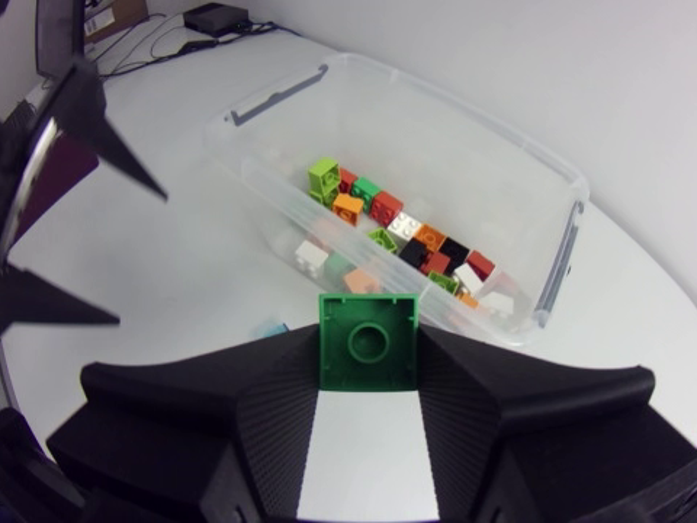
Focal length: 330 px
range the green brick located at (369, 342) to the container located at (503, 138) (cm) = 24.2
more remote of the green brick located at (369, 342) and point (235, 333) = point (235, 333)
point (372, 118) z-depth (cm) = 32.9
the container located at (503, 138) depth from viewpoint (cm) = 25.4
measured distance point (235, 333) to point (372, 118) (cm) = 26.9
